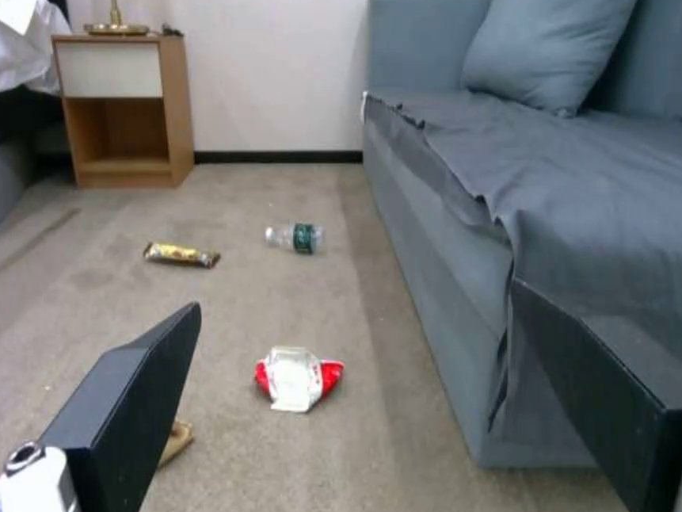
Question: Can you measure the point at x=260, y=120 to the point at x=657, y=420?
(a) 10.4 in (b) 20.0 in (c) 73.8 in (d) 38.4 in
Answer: c

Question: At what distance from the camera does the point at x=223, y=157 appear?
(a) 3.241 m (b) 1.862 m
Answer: b

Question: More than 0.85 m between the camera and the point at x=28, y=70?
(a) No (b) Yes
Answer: b

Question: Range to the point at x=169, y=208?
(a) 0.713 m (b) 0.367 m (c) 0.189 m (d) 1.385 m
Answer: d

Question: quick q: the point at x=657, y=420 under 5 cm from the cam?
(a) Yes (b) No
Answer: b

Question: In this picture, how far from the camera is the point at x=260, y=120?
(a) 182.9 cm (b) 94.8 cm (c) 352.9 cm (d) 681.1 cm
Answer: a

